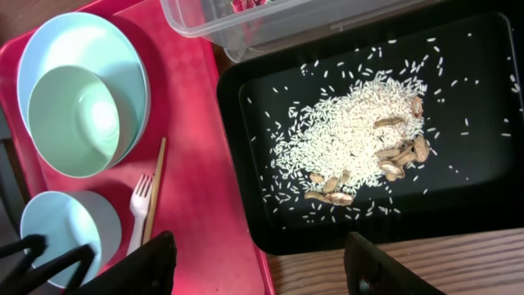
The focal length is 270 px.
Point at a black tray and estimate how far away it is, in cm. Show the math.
Location: (472, 201)
Edges: (366, 25), (391, 241)
Span in the image = sqrt((391 - 366)**2 + (241 - 25)**2) = 217 px
Real span ~ 19.1 cm
Distance from the camera = focal length * real span / span in the image = 270 * 19.1 / 217 = 23.8 cm
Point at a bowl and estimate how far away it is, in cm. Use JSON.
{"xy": [74, 216], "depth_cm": 35.0}
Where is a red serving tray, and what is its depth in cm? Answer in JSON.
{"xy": [223, 267], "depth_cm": 31.3}
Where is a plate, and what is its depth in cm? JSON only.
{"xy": [77, 40], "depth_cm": 31.2}
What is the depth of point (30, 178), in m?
0.352
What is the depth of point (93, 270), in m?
0.295
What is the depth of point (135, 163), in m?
0.323
